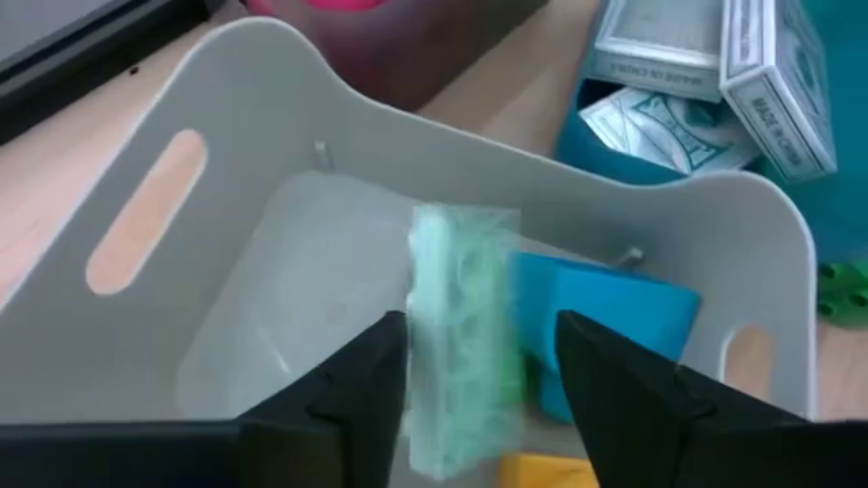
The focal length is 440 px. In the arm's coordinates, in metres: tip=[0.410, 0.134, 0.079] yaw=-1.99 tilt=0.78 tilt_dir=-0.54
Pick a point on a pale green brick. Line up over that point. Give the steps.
Pale green brick: at (461, 338)
Spot straight below the gripper: (477, 324)
Offset right in the image: about -0.004 m
Offset up in the image: about -0.004 m
Image right, in the arm's axes = (cos(yaw), sin(yaw)) = (cos(-1.99), sin(-1.99)) = (-0.407, -0.913)
Image up, in the arm's axes = (-sin(yaw), cos(yaw)) = (0.913, -0.407)
Move = offset right * image right + offset up * image up = -0.004 * (-0.407, -0.913) + (-0.004) * (0.913, -0.407) = (-0.002, 0.005) m
Goal = tip + move = (0.410, 0.134) + (-0.002, 0.005) = (0.408, 0.139) m
Length of the move = sqrt((-0.002)^2 + 0.005^2) = 0.005 m
Already lined up (within 0.02 m)? 0.005 < 0.02, so yes
